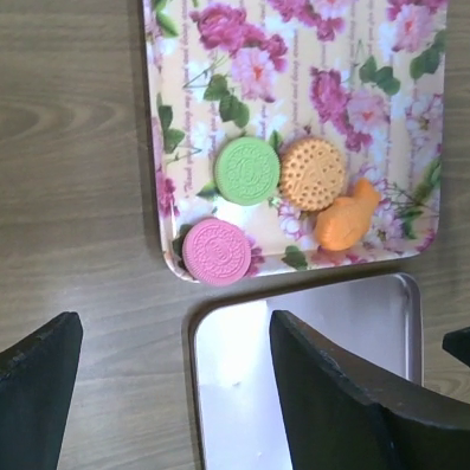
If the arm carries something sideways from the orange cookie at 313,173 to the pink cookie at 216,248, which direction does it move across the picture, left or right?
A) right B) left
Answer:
B)
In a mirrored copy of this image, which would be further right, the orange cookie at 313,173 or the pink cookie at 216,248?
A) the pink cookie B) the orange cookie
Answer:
A)
